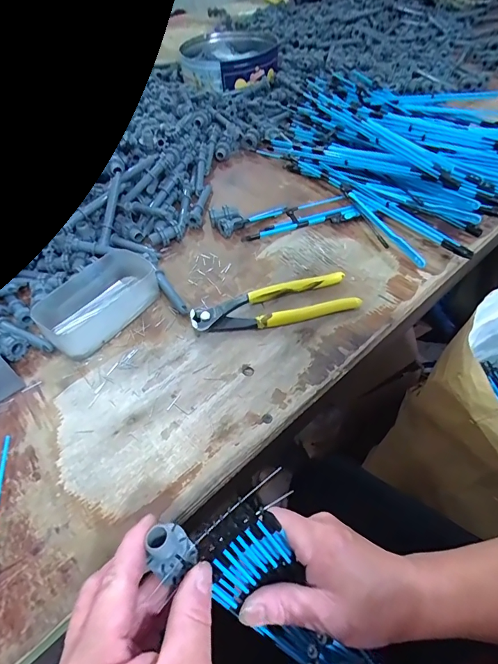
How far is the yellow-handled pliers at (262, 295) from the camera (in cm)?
39.6
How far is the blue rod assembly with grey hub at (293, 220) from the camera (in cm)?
48.2
